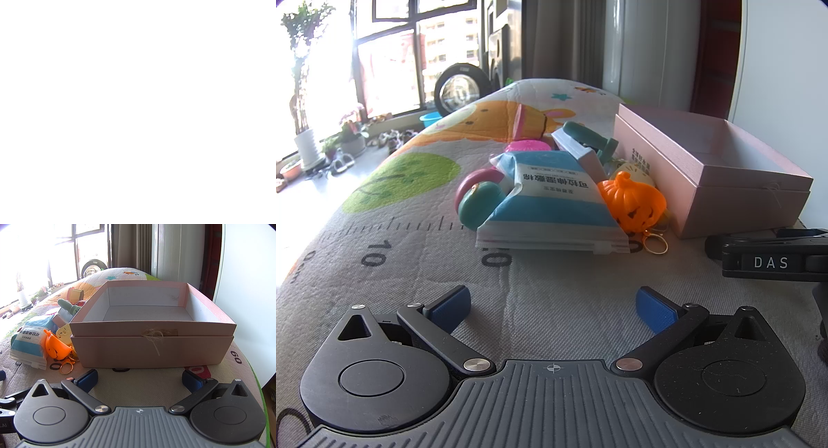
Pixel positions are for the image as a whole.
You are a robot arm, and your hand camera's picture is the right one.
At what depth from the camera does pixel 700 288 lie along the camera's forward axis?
16.1 cm

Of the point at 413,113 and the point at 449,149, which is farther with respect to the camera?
the point at 413,113

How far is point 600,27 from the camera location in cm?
72.1

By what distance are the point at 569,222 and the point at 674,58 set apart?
80.1 cm

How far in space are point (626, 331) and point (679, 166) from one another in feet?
0.443

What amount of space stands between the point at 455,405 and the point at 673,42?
91.7 centimetres

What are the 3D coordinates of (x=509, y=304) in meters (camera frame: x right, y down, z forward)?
(-0.028, 0.047, 0.152)

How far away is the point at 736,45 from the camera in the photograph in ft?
2.037

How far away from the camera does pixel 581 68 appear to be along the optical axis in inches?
33.10

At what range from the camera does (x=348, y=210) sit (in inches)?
8.96

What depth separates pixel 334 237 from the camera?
0.189 metres

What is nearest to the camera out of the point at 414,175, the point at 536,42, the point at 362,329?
the point at 362,329

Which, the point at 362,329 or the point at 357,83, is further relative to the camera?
the point at 357,83

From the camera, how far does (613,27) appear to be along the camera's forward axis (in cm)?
65.3

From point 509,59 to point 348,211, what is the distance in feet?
3.747

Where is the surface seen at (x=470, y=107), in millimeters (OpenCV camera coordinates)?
(-177, -256, 485)

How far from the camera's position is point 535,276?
17.1cm
